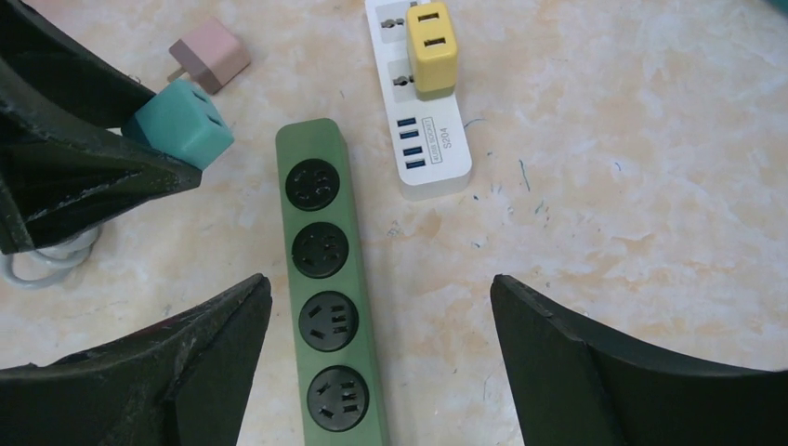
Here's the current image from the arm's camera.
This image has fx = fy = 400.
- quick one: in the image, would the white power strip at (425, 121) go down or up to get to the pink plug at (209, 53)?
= up
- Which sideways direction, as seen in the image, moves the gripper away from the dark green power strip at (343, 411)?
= right
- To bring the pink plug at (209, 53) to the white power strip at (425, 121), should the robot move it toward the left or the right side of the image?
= right
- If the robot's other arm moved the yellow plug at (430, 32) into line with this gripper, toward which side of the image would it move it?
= left
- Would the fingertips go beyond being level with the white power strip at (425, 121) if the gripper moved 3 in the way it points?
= No
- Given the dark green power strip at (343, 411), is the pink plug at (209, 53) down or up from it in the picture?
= up
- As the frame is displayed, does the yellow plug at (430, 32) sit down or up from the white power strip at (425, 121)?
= up
